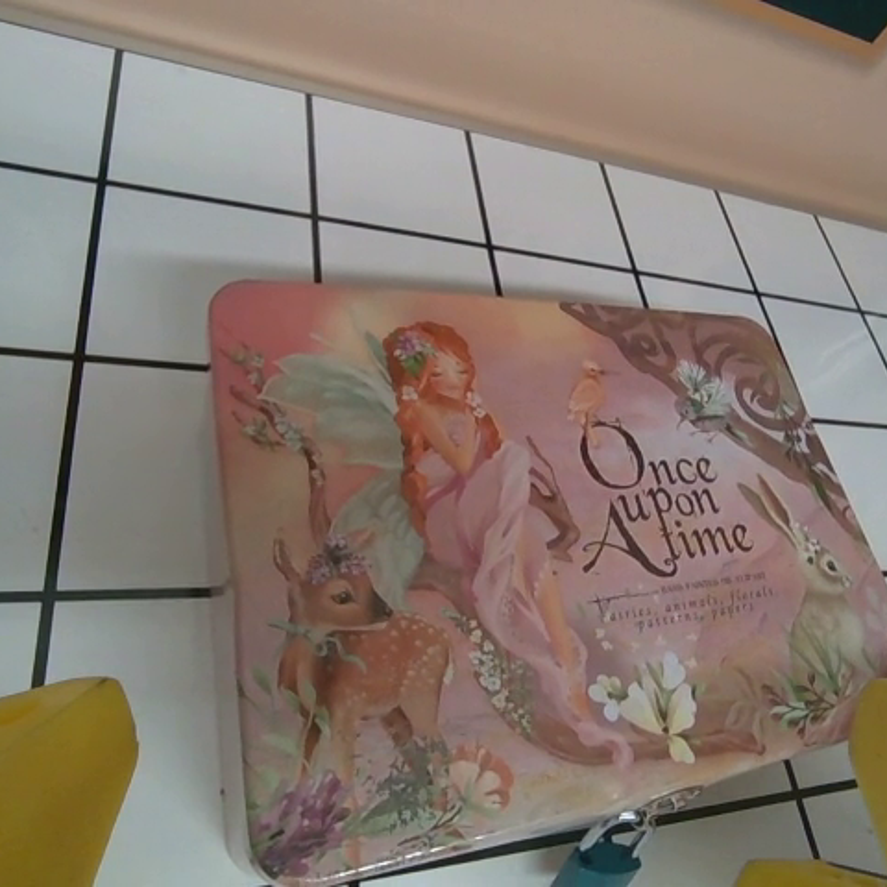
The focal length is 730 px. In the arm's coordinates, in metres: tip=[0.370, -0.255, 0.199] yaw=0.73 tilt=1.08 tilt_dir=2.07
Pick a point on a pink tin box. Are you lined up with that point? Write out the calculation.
Pink tin box: pixel (523, 555)
Going straight down, the gripper lands at: (319, 803)
Offset right in the picture ≈ 0.054 m
Offset up in the picture ≈ 0.072 m
Picture right, in the arm's axes = (cos(yaw), sin(yaw)) = (cos(0.73), sin(0.73)) = (0.745, 0.667)
Picture up, in the arm's axes = (-sin(yaw), cos(yaw)) = (-0.667, 0.745)
Move = offset right × picture right + offset up × picture up = 0.054 × (0.745, 0.667) + 0.072 × (-0.667, 0.745) = (-0.008, 0.090) m
New position = tip + move = (0.370, -0.255) + (-0.008, 0.090) = (0.362, -0.165) m
Distance to move = √((-0.008)² + 0.090²) = 0.090 m
Lined up (within 0.02 m)? 0.090 ≥ 0.02, so no
